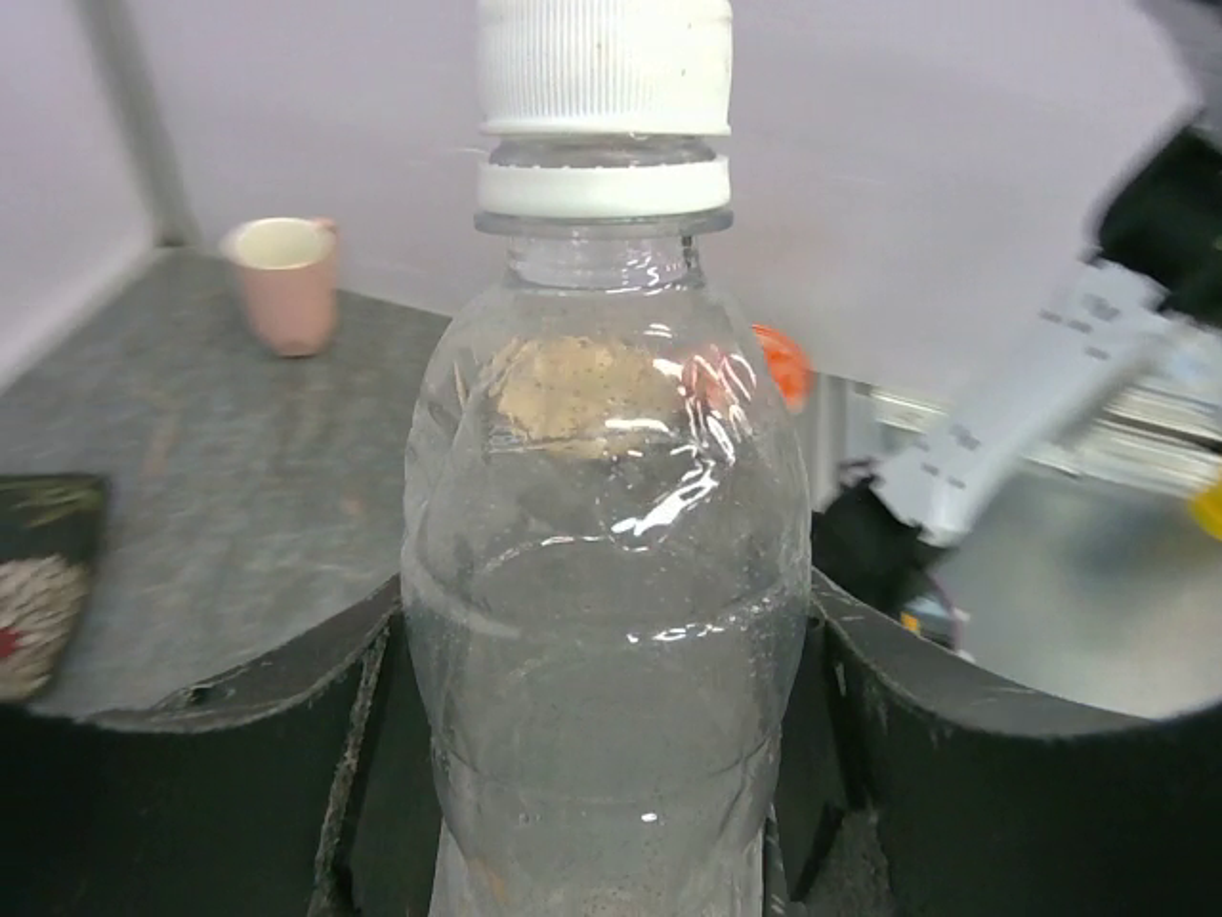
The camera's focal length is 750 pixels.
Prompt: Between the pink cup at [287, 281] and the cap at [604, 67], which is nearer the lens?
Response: The cap at [604, 67] and the pink cup at [287, 281] differ in depth, and the closer of them is the cap.

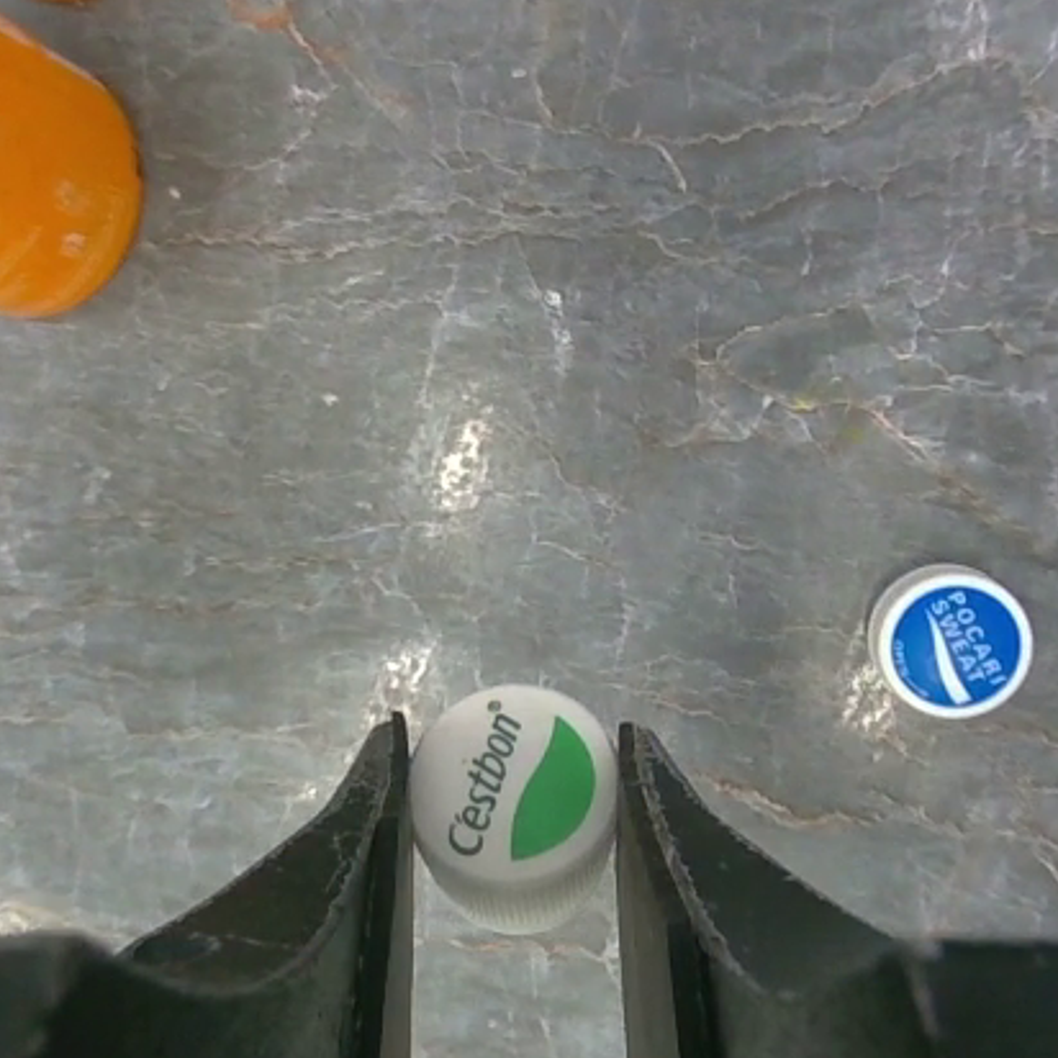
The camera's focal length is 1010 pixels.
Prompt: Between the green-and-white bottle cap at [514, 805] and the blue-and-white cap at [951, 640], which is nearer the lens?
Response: The blue-and-white cap at [951, 640] and the green-and-white bottle cap at [514, 805] differ in depth, and the closer of them is the green-and-white bottle cap.

